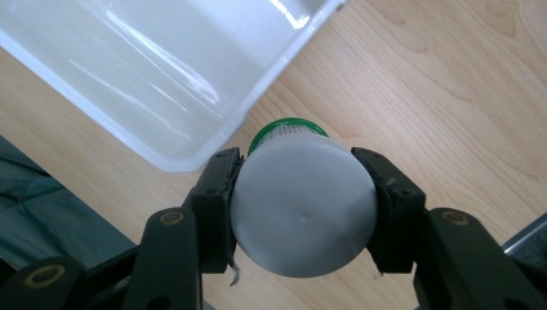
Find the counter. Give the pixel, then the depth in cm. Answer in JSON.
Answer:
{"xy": [437, 91], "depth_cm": 26.2}

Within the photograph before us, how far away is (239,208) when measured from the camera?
0.083 m

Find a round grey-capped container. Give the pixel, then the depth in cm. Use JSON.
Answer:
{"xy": [303, 207], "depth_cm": 8.1}

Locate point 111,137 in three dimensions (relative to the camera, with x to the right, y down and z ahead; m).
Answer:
(-0.162, -0.017, 0.281)

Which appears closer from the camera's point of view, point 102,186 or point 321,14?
point 321,14

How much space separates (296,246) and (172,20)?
24.4 cm

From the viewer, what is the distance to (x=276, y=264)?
85 mm

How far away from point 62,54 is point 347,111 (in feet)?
0.896

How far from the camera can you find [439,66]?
0.844 ft

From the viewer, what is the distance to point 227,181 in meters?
0.084

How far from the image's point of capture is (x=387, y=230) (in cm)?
7.6

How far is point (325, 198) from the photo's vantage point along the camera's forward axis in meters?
0.080

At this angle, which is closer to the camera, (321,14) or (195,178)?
(321,14)

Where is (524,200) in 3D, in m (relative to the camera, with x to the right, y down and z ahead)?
(0.260, 0.048, 0.288)

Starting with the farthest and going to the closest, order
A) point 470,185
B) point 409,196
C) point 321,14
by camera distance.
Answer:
point 470,185 > point 321,14 > point 409,196

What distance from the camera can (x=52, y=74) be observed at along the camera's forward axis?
26.4cm

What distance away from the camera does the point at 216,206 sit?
76mm

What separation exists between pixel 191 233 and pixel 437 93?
274 millimetres

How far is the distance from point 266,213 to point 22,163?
19.26 inches
